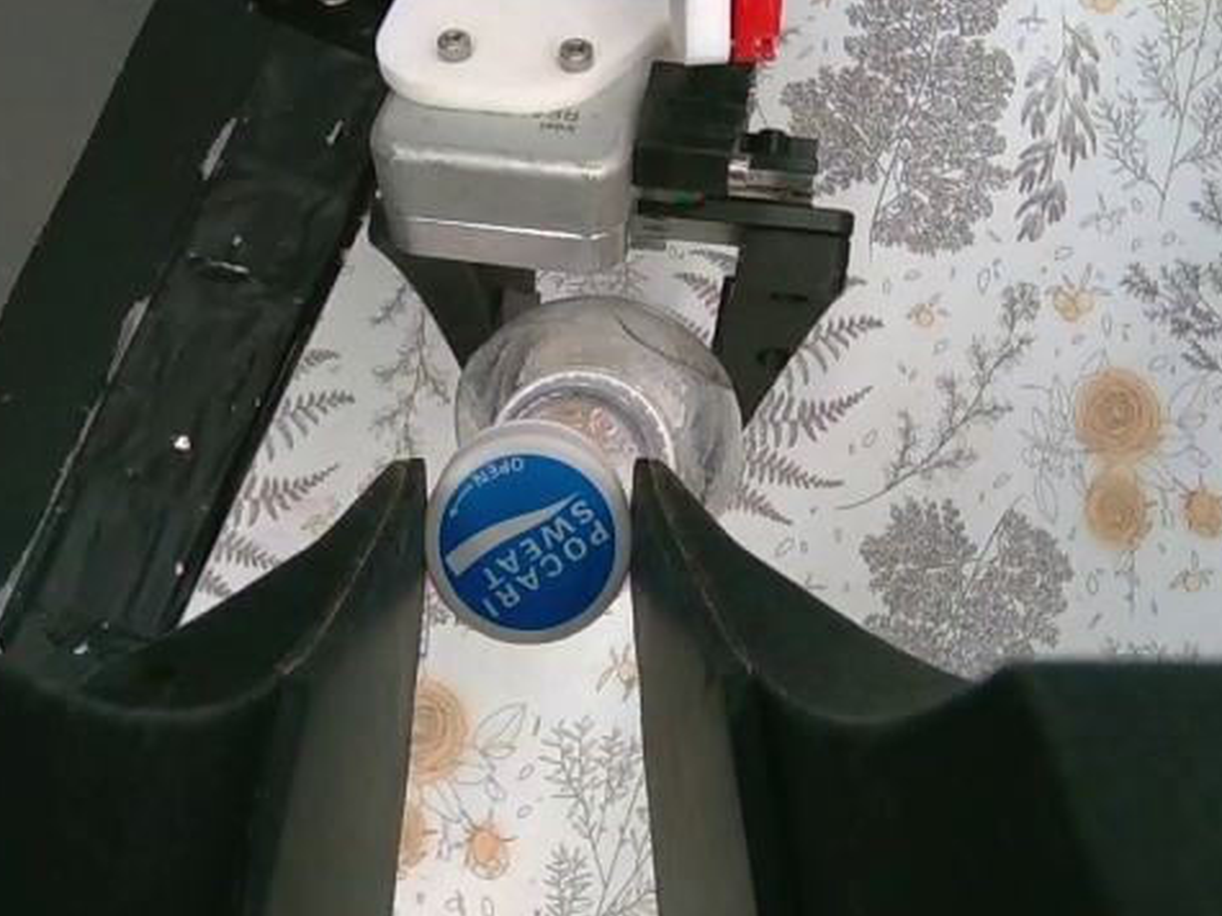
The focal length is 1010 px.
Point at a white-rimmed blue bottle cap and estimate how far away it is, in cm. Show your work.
Position in the image: (526, 513)
Endpoints: (527, 420), (527, 641)
Span in pixels = 641 − 420 = 221 px
Real span ≈ 2.9 cm
Depth = focal length × real span / span in pixels = 1010 × 2.9 / 221 = 13.3 cm
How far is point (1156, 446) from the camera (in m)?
0.433
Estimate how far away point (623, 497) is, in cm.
13.5
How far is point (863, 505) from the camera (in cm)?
42.7
